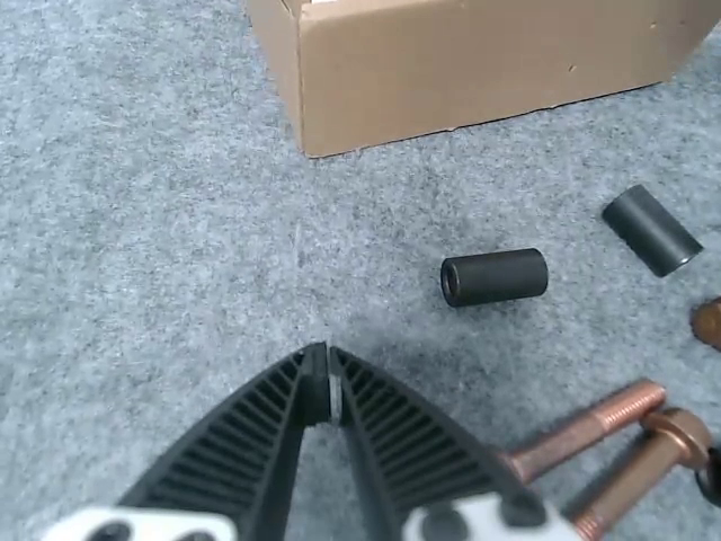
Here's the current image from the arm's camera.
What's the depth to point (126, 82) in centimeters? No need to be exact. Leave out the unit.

23

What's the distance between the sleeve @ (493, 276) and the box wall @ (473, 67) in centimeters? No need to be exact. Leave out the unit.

8

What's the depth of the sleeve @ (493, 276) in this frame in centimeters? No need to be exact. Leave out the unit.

18

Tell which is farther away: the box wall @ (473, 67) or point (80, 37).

point (80, 37)

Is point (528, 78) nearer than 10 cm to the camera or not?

Nope

